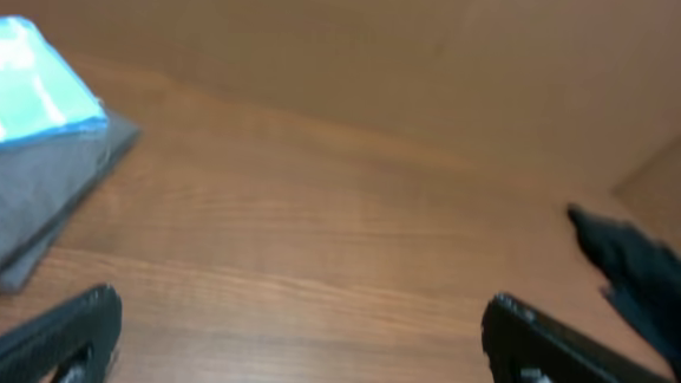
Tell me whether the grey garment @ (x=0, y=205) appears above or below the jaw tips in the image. above
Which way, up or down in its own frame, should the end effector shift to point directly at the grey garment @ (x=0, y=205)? down
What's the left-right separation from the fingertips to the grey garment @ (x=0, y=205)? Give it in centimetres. left by 25.2 centimetres
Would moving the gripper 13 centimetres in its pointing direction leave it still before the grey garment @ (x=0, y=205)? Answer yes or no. yes
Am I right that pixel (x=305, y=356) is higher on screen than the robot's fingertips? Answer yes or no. no
